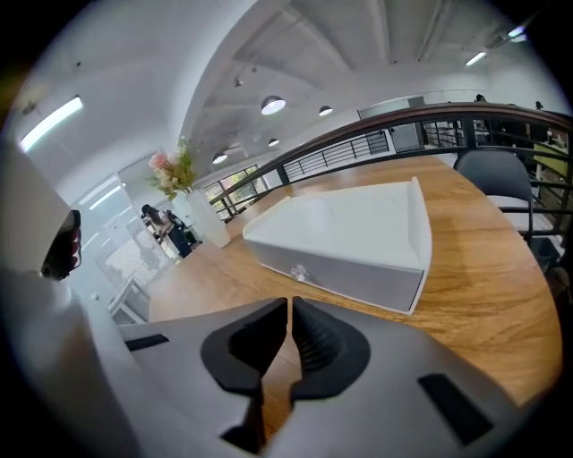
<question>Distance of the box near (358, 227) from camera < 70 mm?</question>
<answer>No.</answer>
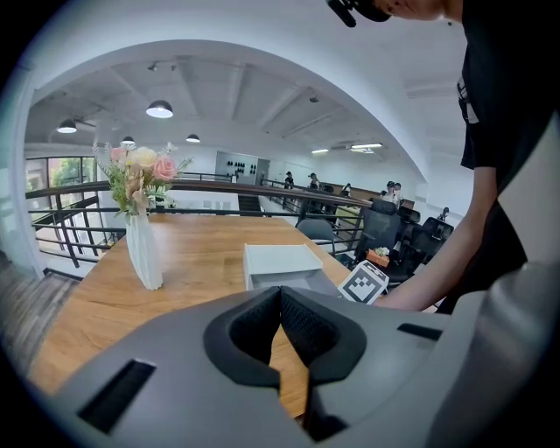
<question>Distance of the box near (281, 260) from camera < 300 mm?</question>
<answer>No.</answer>
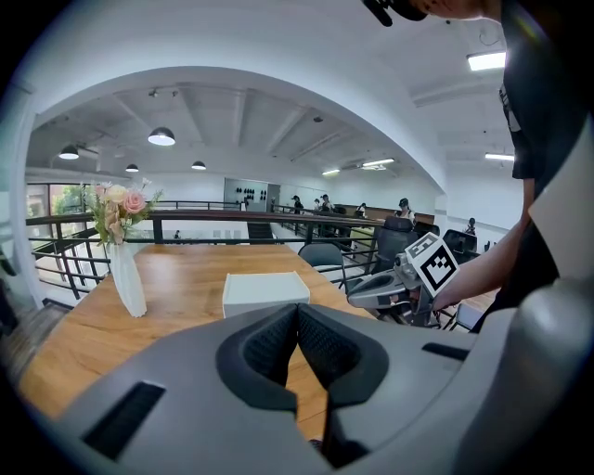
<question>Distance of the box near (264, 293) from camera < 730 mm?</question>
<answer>Yes.</answer>
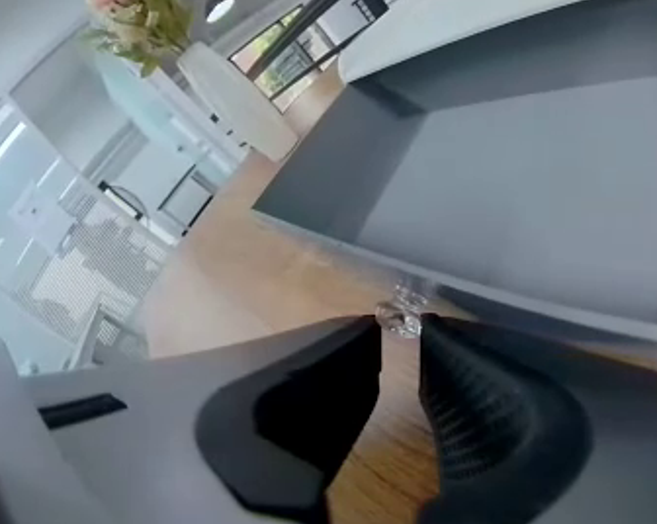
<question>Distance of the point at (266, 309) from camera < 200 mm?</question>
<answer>No.</answer>
